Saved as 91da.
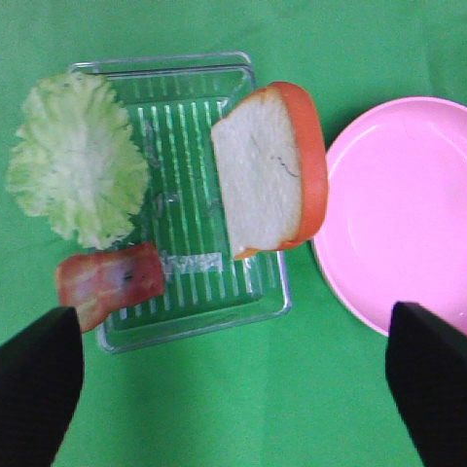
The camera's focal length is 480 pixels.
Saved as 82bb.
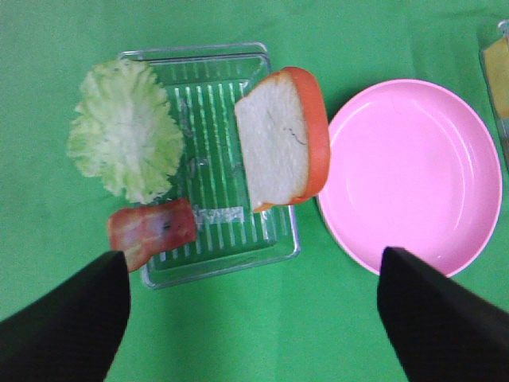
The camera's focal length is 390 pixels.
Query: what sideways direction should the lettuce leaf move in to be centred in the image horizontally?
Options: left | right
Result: right
